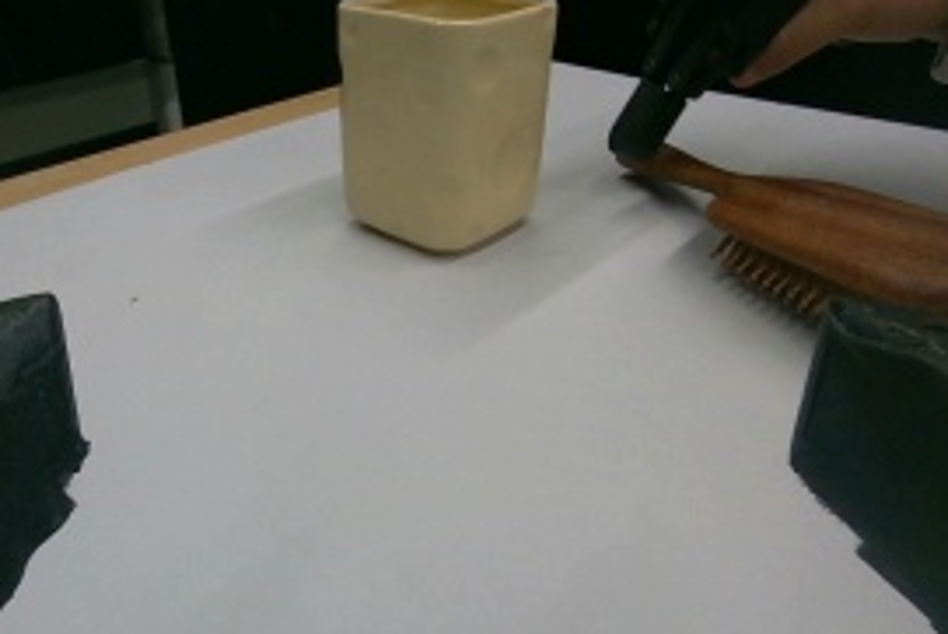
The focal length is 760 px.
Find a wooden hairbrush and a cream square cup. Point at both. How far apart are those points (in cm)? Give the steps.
Wooden hairbrush: pixel (823, 239), depth ≈ 30.5 cm
Cream square cup: pixel (442, 47), depth ≈ 31.5 cm
Difference in the image plane ≈ 17.4 cm
Depth difference = 31.5 − 30.5 = 1.0 cm
Straight-line distance = √(difference in the image plane² + depth difference²) = √(17.4² + 1.0²) = 17.4 cm
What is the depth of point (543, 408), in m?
0.278
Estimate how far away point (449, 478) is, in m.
0.247
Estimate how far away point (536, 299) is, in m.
0.343
